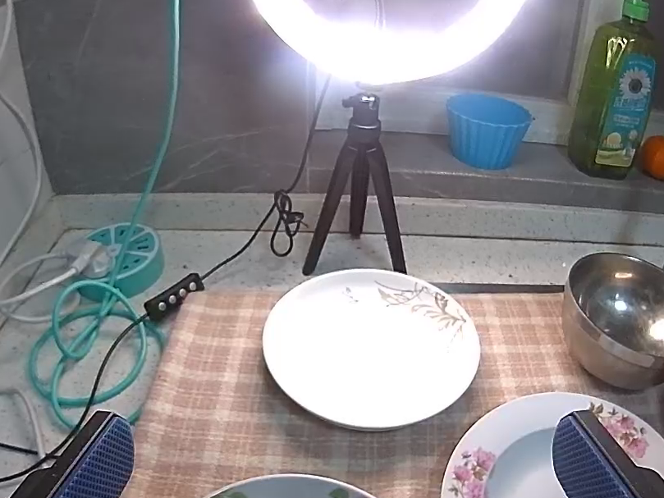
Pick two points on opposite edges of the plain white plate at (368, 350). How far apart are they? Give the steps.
True span ≈ 18.1 cm
Edges: (263, 349), (479, 349)
Span in pixels = 479 - 263 = 216 px
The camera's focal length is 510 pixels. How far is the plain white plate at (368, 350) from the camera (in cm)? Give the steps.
Depth = focal length * true span / span in pixels = 510 * 18.1 / 216 = 42.7 cm
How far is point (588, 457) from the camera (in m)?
0.090
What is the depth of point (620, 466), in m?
0.082
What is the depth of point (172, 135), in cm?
57.3
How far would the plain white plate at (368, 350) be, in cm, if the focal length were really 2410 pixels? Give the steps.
Depth = focal length * true span / span in pixels = 2410 * 18.1 / 216 = 201.9 cm
